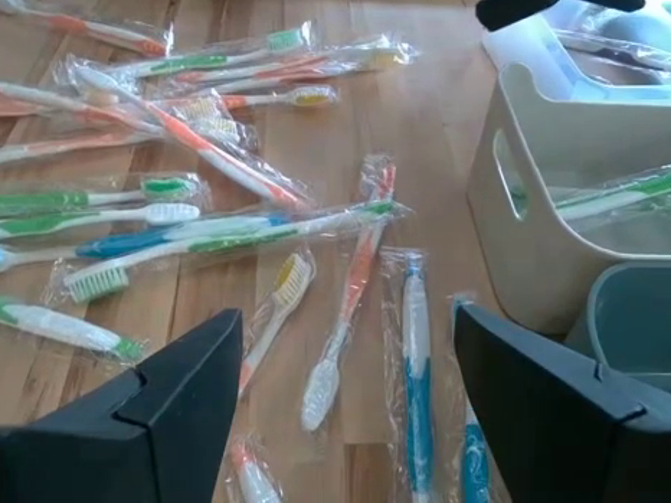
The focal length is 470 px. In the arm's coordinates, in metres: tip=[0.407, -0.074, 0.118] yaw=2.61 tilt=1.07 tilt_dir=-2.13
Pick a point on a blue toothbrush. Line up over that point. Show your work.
Blue toothbrush: at (416, 349)
Spot straight below the gripper: (325, 468)
Error right in the image ≈ 0.046 m
Error up in the image ≈ 0.054 m
Image right, in the arm's axes = (cos(yaw), sin(yaw)) = (cos(2.61), sin(2.61)) = (-0.862, 0.507)
Image up, in the arm's axes = (-sin(yaw), cos(yaw)) = (-0.507, -0.862)
Move = error right × image right + error up × image up = 0.046 × (-0.862, 0.507) + 0.054 × (-0.507, -0.862) = (-0.067, -0.023) m
Goal = tip + move = (0.407, -0.074) + (-0.067, -0.023) = (0.340, -0.097) m
Distance to move = √((-0.067)² + (-0.023)²) = 0.071 m
Already lined up (within 0.02 m)? 0.071 ≥ 0.02, so no
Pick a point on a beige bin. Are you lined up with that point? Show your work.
Beige bin: at (565, 144)
Spot straight below the gripper: (325, 468)
Error right in the image ≈ 0.159 m
Error up in the image ≈ 0.191 m
Image right, in the arm's axes = (cos(yaw), sin(yaw)) = (cos(2.61), sin(2.61)) = (-0.862, 0.507)
Image up, in the arm's axes = (-sin(yaw), cos(yaw)) = (-0.507, -0.862)
Move = error right × image right + error up × image up = 0.159 × (-0.862, 0.507) + 0.191 × (-0.507, -0.862) = (-0.234, -0.084) m
Goal = tip + move = (0.407, -0.074) + (-0.234, -0.084) = (0.173, -0.158) m
Distance to move = √((-0.234)² + (-0.084)²) = 0.249 m
Lined up (within 0.02 m)? 0.249 ≥ 0.02, so no
